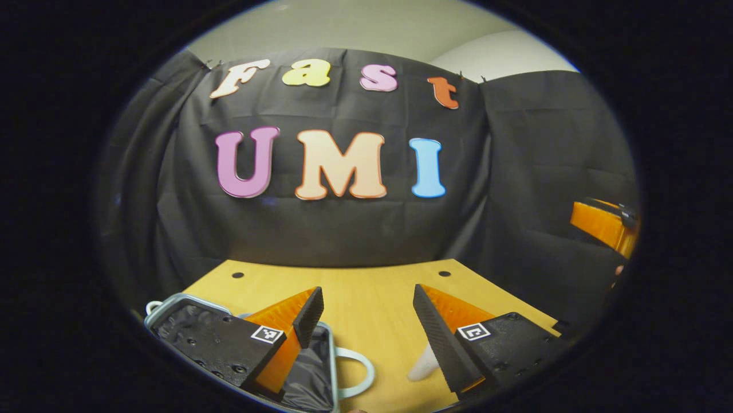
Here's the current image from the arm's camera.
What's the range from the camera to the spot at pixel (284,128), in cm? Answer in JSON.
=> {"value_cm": 59.7}
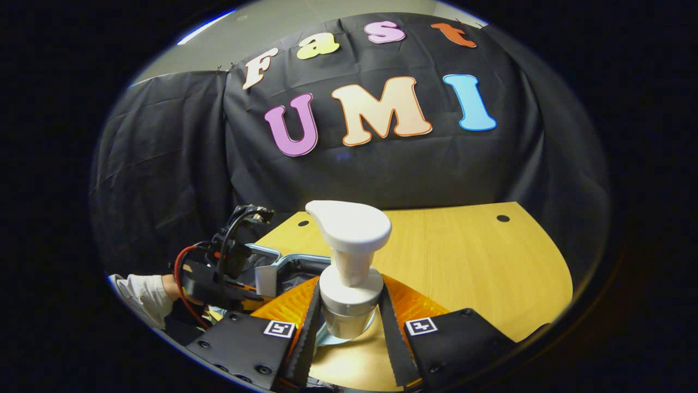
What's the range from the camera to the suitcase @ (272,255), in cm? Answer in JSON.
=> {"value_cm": 49.2}
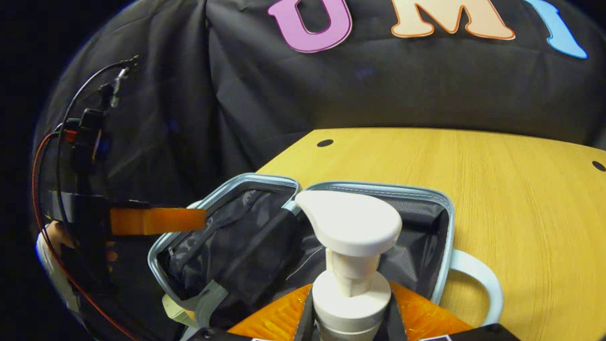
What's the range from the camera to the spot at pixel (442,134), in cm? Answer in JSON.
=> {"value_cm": 53.7}
